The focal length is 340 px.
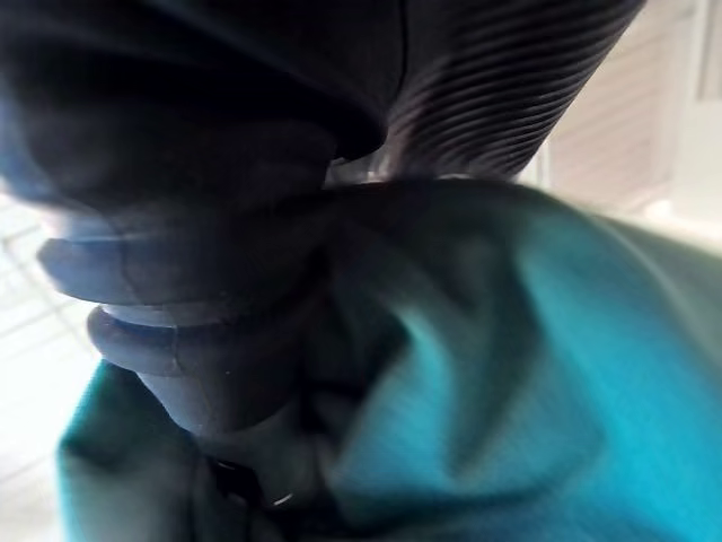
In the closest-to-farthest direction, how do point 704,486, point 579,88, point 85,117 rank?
point 85,117 → point 704,486 → point 579,88

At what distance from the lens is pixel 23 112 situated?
0.120 feet

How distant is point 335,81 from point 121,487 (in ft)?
0.268

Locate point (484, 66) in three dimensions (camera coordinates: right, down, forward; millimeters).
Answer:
(30, -50, 78)

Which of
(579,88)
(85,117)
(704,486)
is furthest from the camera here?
(579,88)

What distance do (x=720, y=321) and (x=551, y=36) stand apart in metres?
0.071

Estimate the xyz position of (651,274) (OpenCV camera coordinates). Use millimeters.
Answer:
(61, -2, 69)

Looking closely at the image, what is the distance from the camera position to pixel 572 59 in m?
0.084

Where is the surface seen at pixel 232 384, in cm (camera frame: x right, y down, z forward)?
(-2.2, 1.8, 6.3)

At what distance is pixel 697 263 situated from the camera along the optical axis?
71 mm

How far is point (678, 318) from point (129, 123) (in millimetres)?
99

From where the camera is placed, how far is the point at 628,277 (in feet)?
0.227

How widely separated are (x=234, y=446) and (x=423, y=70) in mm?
90

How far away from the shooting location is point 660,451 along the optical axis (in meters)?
0.065

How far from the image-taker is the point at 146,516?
0.208ft

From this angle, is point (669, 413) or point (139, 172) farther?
point (669, 413)

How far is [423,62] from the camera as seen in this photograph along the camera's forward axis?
7.2 cm

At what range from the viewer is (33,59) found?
3.4 cm

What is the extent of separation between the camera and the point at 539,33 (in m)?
0.076

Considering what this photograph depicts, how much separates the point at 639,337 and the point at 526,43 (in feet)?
0.224

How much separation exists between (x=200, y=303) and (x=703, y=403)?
94mm

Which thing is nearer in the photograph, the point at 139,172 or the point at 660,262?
the point at 139,172

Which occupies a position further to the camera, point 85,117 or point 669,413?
point 669,413
